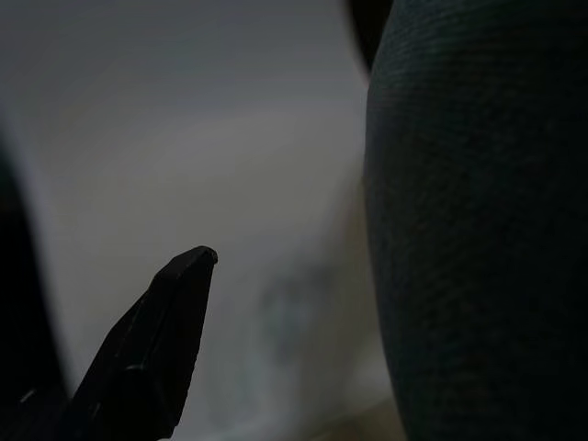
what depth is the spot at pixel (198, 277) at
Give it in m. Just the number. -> 0.100
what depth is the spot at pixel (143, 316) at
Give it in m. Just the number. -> 0.079
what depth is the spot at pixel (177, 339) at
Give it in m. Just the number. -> 0.083
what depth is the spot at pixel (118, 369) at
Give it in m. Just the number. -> 0.069
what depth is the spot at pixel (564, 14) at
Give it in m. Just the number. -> 0.064
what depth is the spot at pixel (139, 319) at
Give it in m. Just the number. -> 0.079
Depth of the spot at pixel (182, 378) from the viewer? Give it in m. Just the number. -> 0.084
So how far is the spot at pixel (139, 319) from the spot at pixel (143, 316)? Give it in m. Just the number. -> 0.001
